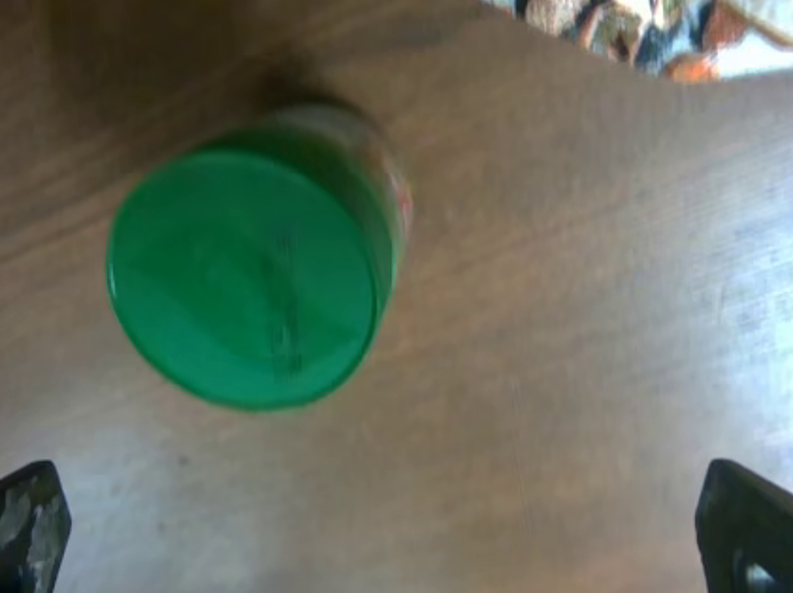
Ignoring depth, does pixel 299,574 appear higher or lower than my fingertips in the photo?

Lower.

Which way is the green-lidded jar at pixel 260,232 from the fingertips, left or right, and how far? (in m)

0.028 m left.

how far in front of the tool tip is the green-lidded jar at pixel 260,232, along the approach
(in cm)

Approx. 5.3 cm.

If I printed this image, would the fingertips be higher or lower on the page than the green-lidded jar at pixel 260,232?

Lower.

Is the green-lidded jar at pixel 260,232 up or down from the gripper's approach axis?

Up.

